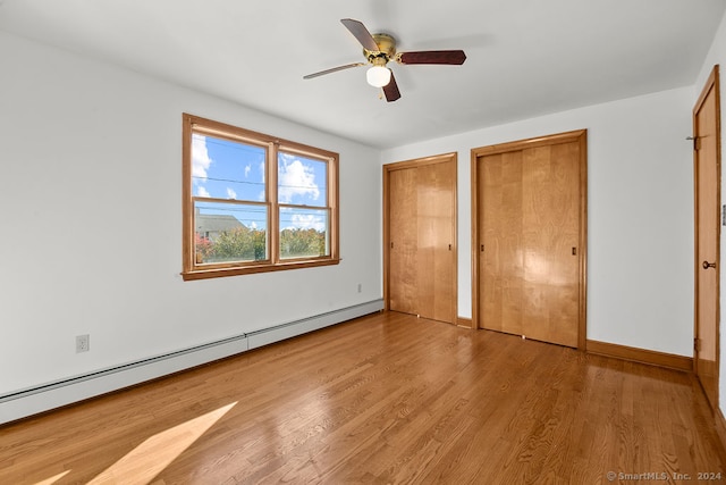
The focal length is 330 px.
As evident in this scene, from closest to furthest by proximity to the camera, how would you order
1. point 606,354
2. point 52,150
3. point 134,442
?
1. point 134,442
2. point 52,150
3. point 606,354

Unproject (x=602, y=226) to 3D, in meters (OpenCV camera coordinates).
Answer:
(2.38, -0.16, 3.26)

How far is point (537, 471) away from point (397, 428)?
764mm

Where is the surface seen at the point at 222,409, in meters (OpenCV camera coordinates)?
(-0.97, 1.15, 2.28)

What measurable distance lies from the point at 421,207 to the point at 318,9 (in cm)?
315

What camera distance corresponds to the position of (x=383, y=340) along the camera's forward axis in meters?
3.74

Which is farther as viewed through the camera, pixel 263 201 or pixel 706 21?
pixel 263 201

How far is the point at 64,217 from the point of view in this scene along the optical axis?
2326mm

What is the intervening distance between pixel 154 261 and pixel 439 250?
3330mm

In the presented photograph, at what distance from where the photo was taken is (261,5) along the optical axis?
6.12 ft

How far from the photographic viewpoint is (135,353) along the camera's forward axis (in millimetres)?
2648

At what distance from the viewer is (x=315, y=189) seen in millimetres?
4254

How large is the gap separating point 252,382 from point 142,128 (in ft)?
7.40

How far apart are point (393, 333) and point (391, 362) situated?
92 centimetres

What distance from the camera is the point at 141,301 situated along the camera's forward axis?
8.84 feet

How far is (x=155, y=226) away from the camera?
2779mm

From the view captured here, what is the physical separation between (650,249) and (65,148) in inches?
191

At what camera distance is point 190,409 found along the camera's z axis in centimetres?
229

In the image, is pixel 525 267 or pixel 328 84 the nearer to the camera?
pixel 328 84

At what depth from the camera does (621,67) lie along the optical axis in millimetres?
2557

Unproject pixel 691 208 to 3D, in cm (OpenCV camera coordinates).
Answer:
(283, -29, 284)

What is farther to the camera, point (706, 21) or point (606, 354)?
point (606, 354)

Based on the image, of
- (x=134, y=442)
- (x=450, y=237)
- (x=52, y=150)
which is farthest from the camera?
(x=450, y=237)
